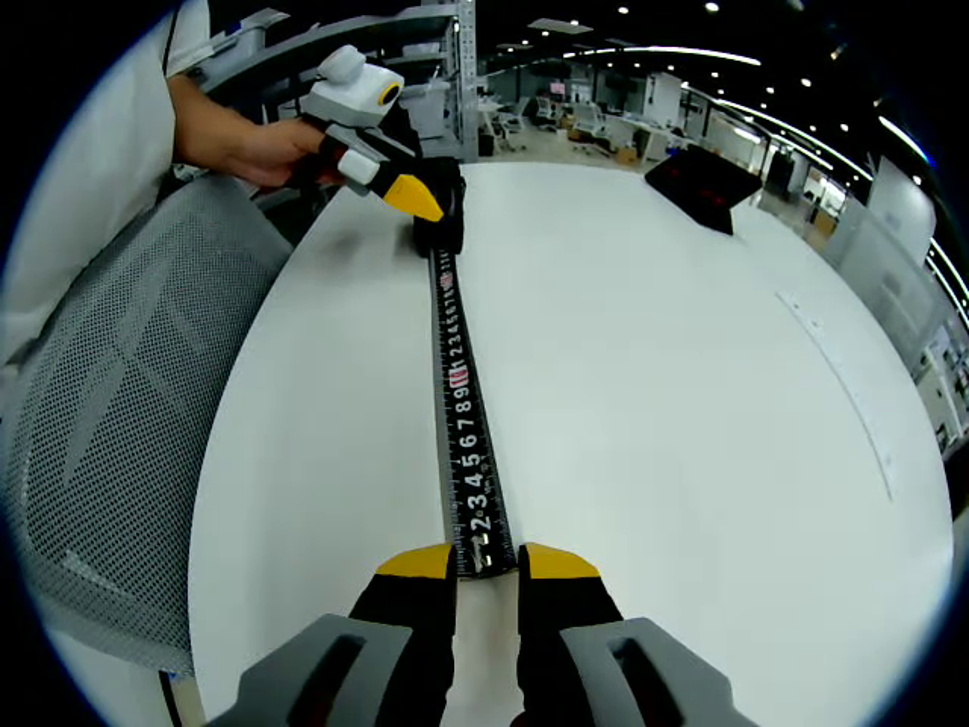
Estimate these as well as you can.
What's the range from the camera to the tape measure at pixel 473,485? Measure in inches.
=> ~5.4 inches
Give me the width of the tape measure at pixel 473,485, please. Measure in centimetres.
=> ~2.5 centimetres
